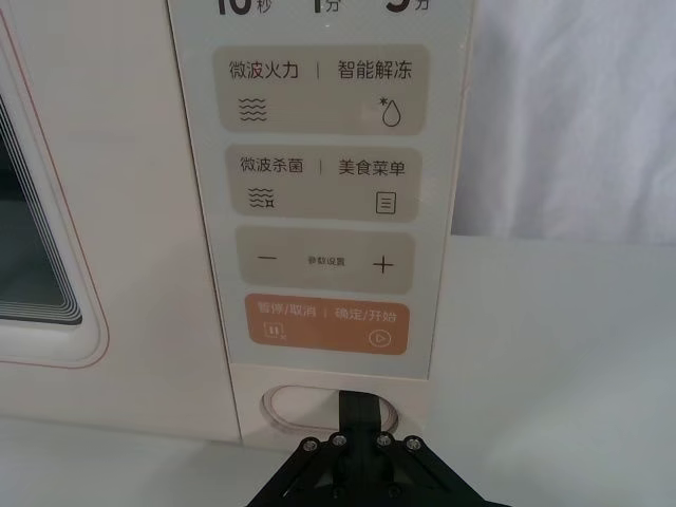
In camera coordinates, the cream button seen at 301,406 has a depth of 17.4cm.
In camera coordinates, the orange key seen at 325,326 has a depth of 15.1cm.
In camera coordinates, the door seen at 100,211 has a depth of 14.2cm.
